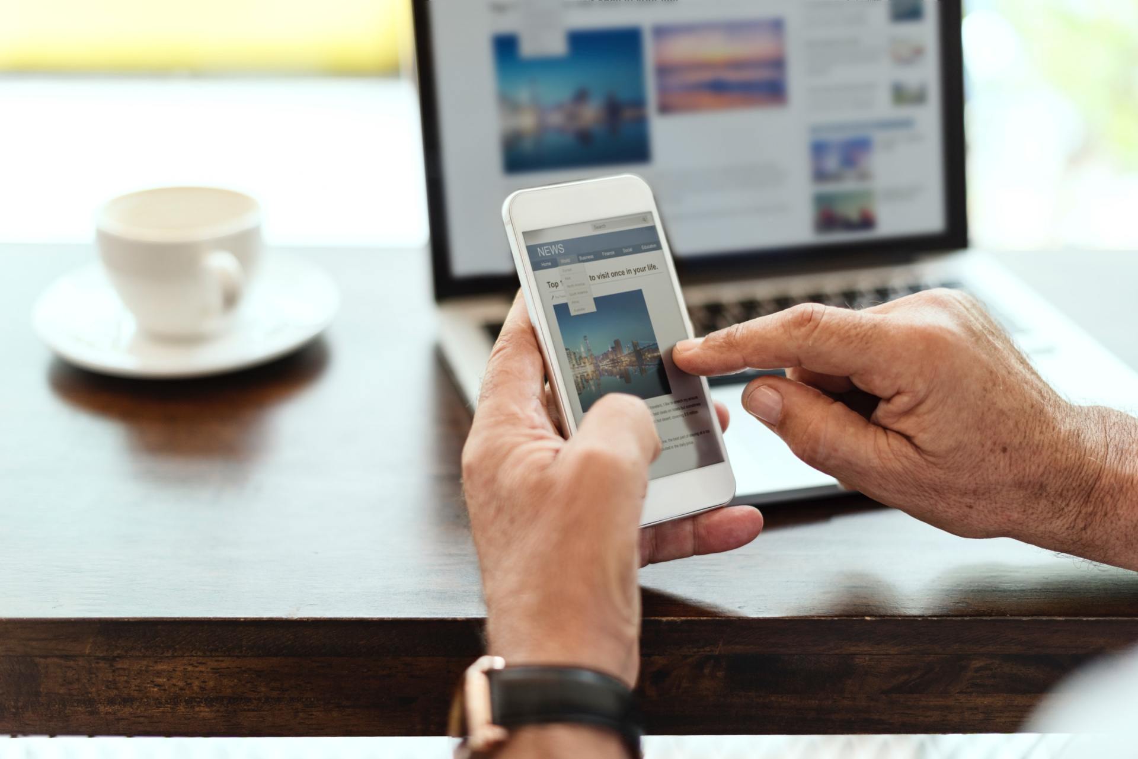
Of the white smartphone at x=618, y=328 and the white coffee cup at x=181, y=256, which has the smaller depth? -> The white smartphone
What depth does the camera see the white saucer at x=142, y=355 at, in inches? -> 27.9 inches
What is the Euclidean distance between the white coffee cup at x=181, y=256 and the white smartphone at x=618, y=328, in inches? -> 8.9 inches
